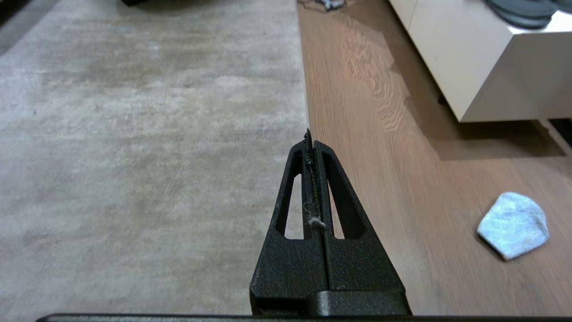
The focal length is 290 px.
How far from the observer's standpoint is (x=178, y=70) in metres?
1.255

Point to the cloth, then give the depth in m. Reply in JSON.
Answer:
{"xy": [514, 225], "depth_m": 0.755}

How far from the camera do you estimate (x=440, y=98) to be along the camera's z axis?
1.132 m

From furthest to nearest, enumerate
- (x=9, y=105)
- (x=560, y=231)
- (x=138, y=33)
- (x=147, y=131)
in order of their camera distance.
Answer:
(x=138, y=33), (x=9, y=105), (x=147, y=131), (x=560, y=231)

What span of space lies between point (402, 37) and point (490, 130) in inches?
25.61

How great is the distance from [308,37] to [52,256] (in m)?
1.313

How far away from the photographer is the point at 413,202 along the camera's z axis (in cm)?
85.3

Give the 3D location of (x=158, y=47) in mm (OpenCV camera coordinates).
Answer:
(-607, -552, 1368)

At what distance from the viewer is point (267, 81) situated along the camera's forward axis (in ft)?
3.957

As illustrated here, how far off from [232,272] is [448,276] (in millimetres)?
545

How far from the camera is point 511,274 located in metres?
0.720

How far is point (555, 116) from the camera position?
90.8 centimetres

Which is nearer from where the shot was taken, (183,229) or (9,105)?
(183,229)

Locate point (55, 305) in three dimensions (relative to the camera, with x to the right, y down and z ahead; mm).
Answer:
(-561, 346, 696)

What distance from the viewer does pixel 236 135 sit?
3.358 feet

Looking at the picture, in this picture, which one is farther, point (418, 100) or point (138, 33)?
point (138, 33)

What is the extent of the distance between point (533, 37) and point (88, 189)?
4.217ft

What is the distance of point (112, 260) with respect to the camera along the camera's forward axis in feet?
2.488
